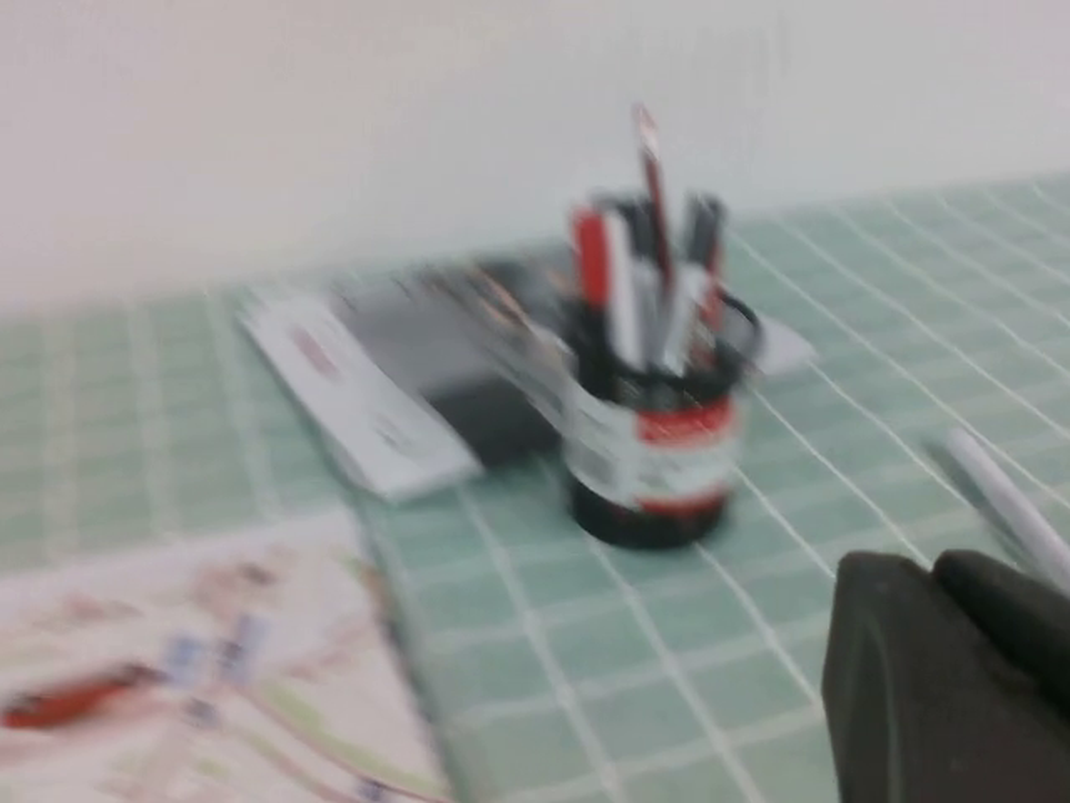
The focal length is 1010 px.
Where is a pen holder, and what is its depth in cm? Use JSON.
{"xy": [652, 435], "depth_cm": 45.4}
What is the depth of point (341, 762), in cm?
36.9
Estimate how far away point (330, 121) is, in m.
0.65
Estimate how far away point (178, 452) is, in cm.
55.5
